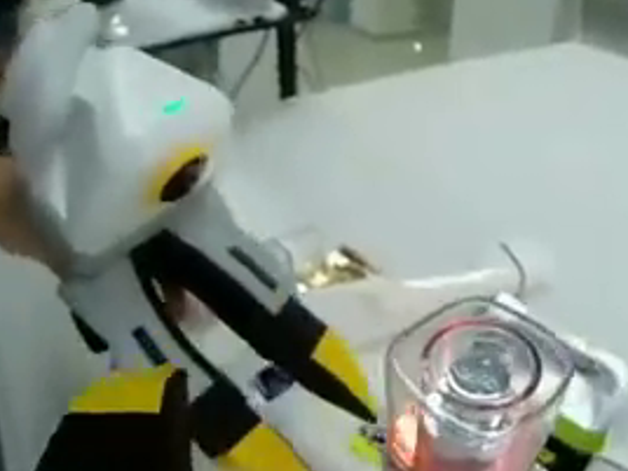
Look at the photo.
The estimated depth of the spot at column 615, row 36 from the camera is 1590 millimeters.
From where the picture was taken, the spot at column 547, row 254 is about 385 millimeters away.
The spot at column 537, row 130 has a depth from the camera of 587 millimeters.
